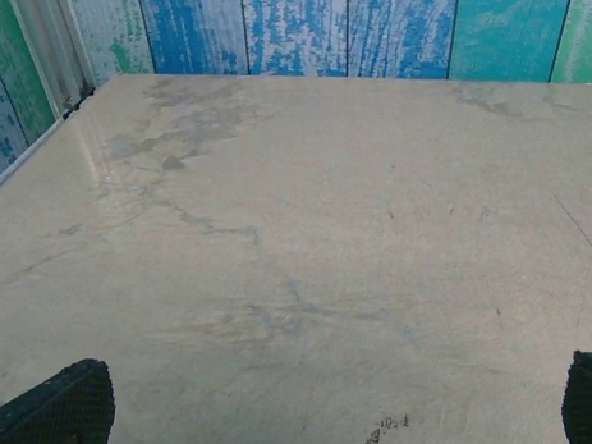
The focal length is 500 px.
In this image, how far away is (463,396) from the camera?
8.16 inches

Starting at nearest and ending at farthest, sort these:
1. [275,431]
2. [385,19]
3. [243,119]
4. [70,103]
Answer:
[275,431] → [243,119] → [385,19] → [70,103]

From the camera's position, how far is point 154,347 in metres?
0.24

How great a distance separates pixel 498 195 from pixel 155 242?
21.2cm

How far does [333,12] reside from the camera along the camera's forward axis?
17.41 inches

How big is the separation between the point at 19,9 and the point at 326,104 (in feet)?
0.93

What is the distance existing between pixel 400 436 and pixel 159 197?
210mm

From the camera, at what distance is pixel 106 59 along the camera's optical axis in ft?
1.64

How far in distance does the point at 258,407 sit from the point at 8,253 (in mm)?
180

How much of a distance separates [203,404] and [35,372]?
8.1cm

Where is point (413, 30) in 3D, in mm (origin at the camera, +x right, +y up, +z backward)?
(107, 174, -441)

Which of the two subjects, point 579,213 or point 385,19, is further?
point 385,19

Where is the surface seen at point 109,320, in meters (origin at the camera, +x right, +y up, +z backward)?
(-0.091, -0.048, -0.252)

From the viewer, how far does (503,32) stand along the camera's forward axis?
43.0cm

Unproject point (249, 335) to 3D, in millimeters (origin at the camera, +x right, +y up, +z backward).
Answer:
(-21, -54, -239)

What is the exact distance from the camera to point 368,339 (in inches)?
9.18

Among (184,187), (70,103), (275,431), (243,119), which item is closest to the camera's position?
(275,431)

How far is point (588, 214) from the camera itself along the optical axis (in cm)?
29.1

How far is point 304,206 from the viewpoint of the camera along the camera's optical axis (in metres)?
0.31

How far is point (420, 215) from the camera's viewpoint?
29.9 centimetres

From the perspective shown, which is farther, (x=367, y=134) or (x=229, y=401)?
(x=367, y=134)

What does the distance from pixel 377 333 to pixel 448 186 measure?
0.13m

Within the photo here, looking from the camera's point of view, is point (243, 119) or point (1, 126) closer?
point (243, 119)
